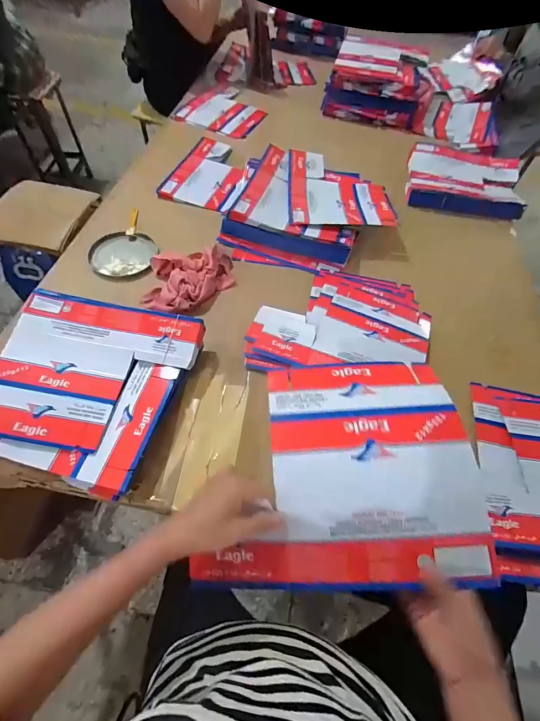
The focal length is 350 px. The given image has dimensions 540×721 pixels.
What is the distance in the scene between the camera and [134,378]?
26.47 inches

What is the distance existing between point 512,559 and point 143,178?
125.1 centimetres

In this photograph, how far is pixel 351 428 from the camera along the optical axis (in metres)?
0.440

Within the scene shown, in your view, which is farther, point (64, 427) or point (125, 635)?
point (125, 635)

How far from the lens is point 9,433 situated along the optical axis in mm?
598

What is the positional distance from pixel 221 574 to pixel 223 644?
7.4 centimetres

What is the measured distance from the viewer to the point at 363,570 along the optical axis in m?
0.411

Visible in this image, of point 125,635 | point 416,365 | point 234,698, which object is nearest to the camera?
point 234,698

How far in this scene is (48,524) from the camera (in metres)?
1.168

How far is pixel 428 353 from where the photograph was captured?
0.769 m

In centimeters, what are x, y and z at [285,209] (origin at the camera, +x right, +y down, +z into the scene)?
(4.1, -40.1, 93.9)

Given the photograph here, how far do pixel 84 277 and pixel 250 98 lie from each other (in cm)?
101.2

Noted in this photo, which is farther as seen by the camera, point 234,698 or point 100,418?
point 100,418

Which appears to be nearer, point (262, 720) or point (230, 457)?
point (262, 720)

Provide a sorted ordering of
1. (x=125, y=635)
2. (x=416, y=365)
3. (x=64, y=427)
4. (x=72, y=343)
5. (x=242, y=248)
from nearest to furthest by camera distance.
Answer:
1. (x=416, y=365)
2. (x=64, y=427)
3. (x=72, y=343)
4. (x=242, y=248)
5. (x=125, y=635)

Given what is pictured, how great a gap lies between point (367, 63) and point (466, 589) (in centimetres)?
158.6

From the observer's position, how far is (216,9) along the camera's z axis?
1.295 metres

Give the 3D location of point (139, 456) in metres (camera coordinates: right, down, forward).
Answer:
(-0.219, 0.161, 0.590)

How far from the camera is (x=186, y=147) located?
114.4 cm

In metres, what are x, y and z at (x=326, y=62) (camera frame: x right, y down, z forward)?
(0.251, -1.330, 1.578)

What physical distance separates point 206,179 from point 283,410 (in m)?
0.906

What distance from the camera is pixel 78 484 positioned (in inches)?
22.77

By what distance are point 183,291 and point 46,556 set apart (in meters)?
1.017
